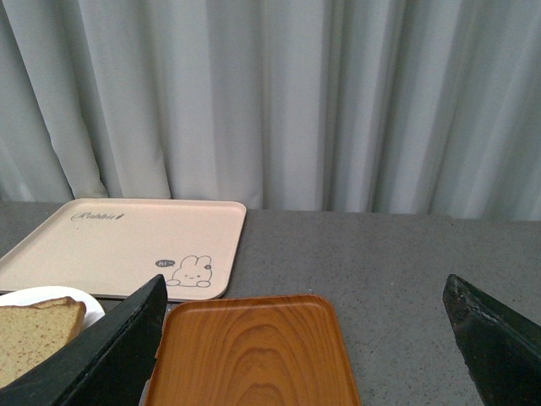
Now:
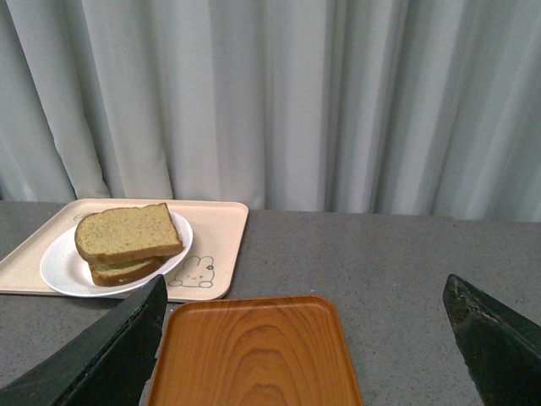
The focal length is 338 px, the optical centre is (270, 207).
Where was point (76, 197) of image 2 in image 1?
[73, 197]
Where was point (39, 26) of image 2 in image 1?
[35, 25]
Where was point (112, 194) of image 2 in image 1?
[109, 194]
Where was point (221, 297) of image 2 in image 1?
[219, 296]
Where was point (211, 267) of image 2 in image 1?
[209, 267]
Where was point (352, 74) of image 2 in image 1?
[350, 73]
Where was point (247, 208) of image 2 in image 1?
[245, 207]
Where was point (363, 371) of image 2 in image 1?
[360, 370]
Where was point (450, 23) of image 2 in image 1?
[447, 22]
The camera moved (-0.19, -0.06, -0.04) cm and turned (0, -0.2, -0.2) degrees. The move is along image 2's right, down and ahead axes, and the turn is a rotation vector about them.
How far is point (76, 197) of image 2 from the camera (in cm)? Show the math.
Same point in image 1: (73, 197)
Lens distortion: small
Corrected for the turn = (73, 197) rotated by (0, 0.2, 0.2) degrees = (75, 196)
Parallax in x = 75 - 76 = -1 px, too small to triangulate
Depth ≈ 70.2 cm
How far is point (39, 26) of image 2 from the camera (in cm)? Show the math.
Same point in image 1: (35, 25)
Lens distortion: small
Corrected for the turn = (35, 25) rotated by (0, 0.2, 0.2) degrees = (37, 25)
Parallax in x = 37 - 39 = -2 px, too small to triangulate
Depth ≈ 51.6 cm
